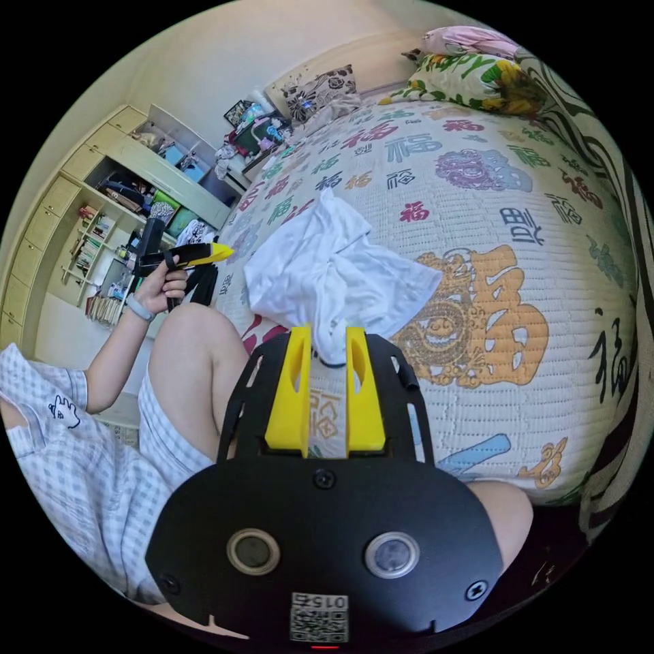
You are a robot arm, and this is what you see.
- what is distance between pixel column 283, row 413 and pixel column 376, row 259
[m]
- 0.253 m.
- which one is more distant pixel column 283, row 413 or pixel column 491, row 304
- Pixel column 491, row 304.
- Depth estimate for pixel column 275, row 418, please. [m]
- 0.066 m.
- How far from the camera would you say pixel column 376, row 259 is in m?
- 0.262 m.
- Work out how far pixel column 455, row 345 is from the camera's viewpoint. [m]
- 0.179 m.
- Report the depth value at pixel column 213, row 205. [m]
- 2.099 m.
